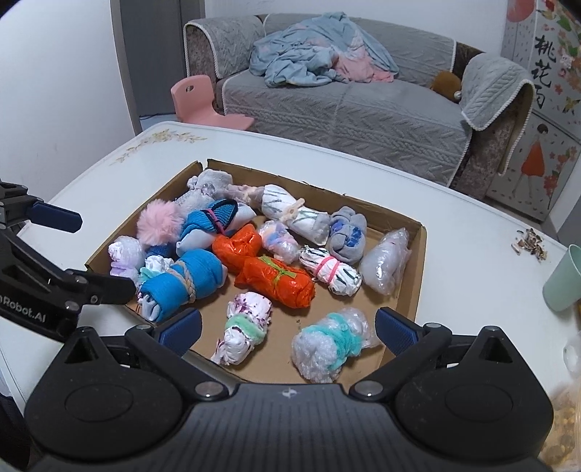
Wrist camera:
### the depth at point (410, 161), in centimeters? Just the number.
99.8

### Which is nearest the camera out of point (421, 119) and point (168, 316)?
point (168, 316)

### From the camera, how far is point (518, 297), in centimeters? Just the number.
25.8

### What distance separates point (156, 156) from the camera, in centimeters? Just the number.
46.4

### What's the straight distance from point (393, 166) over to point (421, 119), in centimeters? Just the number.
24.3

### Between point (393, 166) and point (154, 40), which is nearer the lens?
point (393, 166)

